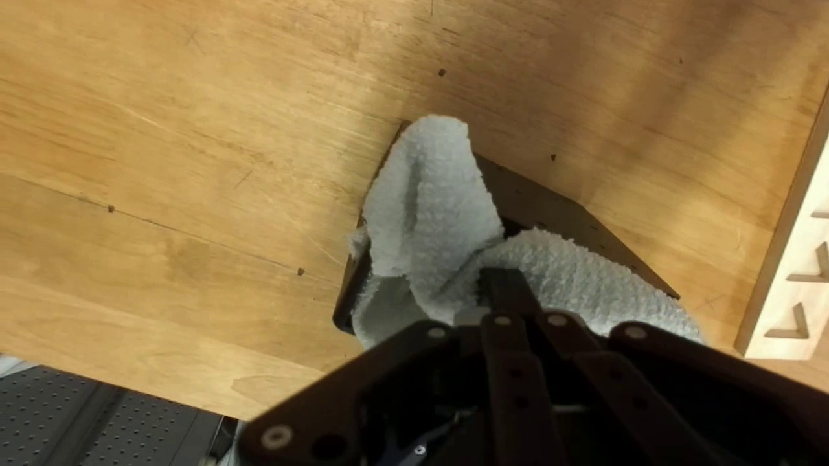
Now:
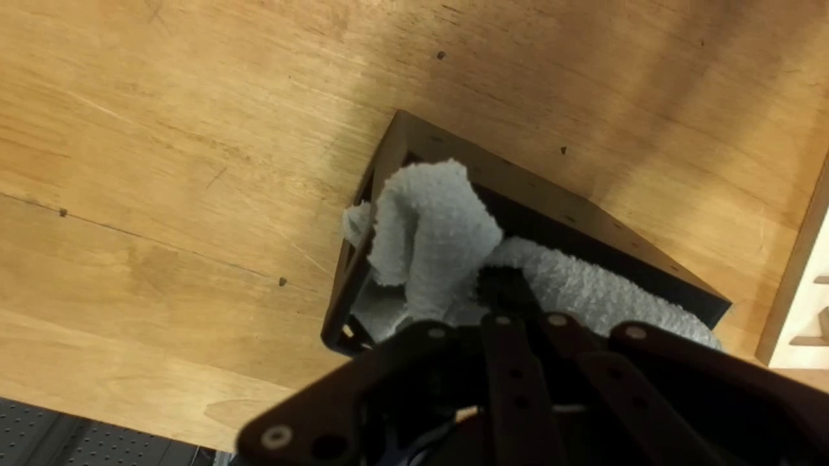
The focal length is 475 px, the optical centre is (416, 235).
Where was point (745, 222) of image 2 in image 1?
[722, 223]
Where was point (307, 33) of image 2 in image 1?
[323, 54]
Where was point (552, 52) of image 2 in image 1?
[542, 69]
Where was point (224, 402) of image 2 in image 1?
[248, 378]
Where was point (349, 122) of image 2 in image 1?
[359, 131]
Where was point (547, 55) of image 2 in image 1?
[538, 72]
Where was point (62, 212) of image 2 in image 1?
[110, 208]
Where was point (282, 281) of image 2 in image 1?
[300, 271]
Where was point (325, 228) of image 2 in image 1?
[338, 224]
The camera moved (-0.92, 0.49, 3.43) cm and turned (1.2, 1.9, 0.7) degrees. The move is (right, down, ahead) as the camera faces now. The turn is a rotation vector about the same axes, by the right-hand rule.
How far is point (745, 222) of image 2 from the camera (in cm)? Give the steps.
Match in image 1: (722, 223)
Lens distortion: small
With the camera's turn undone = (722, 223) rotated by (-1.2, -1.9, -0.7) degrees = (700, 230)
Disparity in x = 700 - 745 = -45 px
Pixels from centre = 700 - 416 = 284 px
Depth = (focal length * move right - pixels from centre * move ahead) / disparity = (475 * (-0.92) - 284 * 3.43) / (-45) = (-437 - 974.12) / (-45) = -1411.12 / (-45) = 31.4 cm
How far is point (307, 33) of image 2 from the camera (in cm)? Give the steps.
Match in image 1: (323, 54)
Lens distortion: small
With the camera's turn undone = (323, 54) rotated by (-1.2, -1.9, -0.7) degrees = (305, 65)
Disparity in y = 65 - 33 = 32 px
Pixels from centre = 65 - 235 = -170 px
Depth = (focal length * move down - pixels from centre * move ahead) / disparity = (475 * 0.49 - (-170) * 3.43) / 32 = (232.75 - (-583.1)) / 32 = 815.85 / 32 = 25.5 cm
